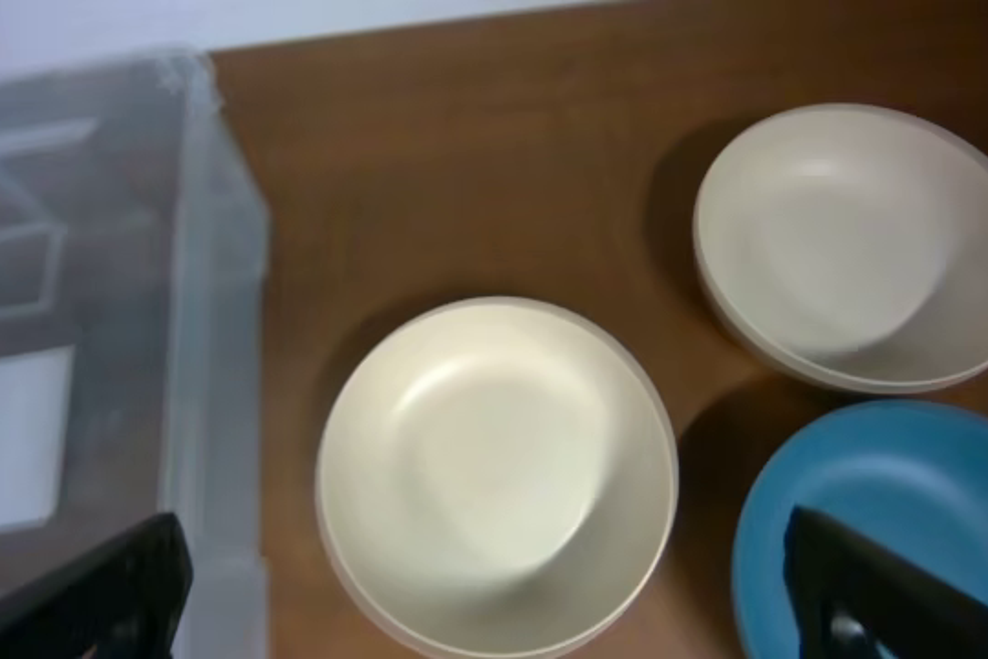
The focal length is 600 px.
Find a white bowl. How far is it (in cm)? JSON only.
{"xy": [496, 482], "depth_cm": 37.6}
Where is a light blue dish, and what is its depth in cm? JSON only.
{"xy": [910, 467], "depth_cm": 34.8}
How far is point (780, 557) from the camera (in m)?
0.331
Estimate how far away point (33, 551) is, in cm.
38.5
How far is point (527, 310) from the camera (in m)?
0.367
